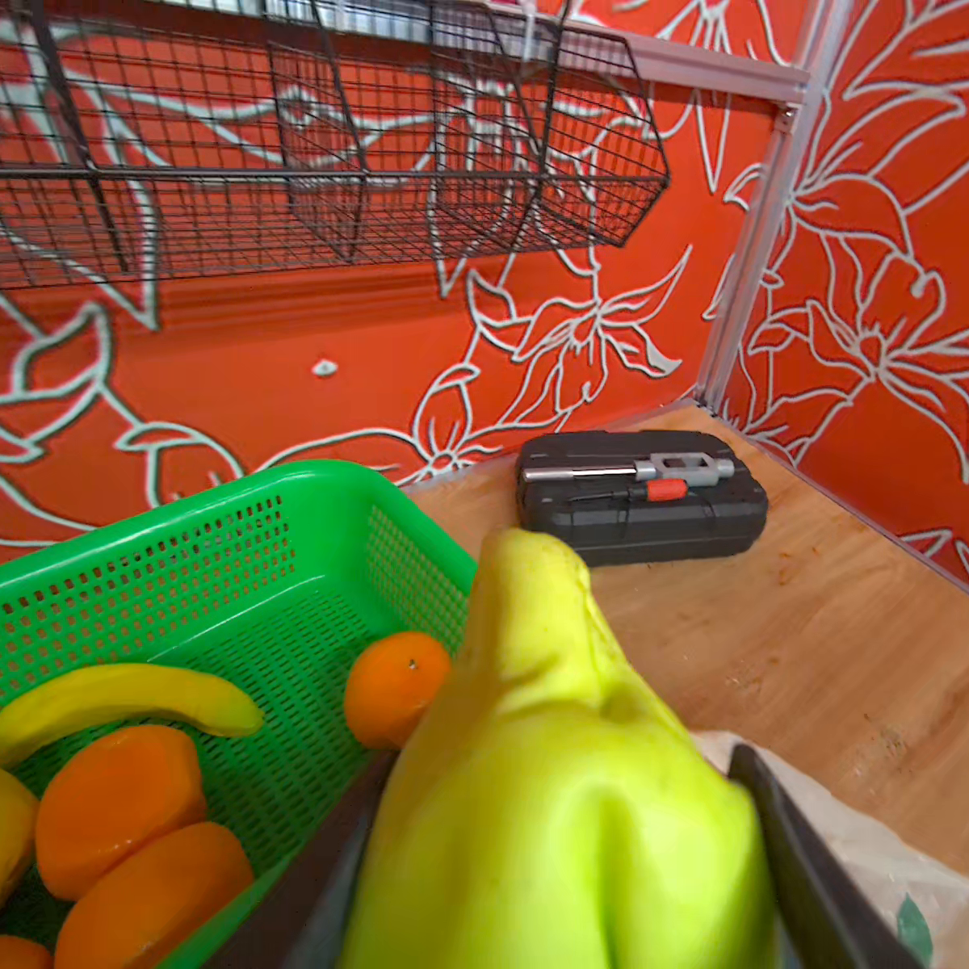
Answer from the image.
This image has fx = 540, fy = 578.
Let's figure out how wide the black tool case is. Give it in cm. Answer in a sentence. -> That'd be about 13.3 centimetres.
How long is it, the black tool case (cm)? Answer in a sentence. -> That's around 25.0 centimetres.
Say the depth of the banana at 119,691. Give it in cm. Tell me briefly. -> 34.1 centimetres from the camera.
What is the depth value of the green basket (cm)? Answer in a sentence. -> The camera is 43.1 centimetres from the green basket.
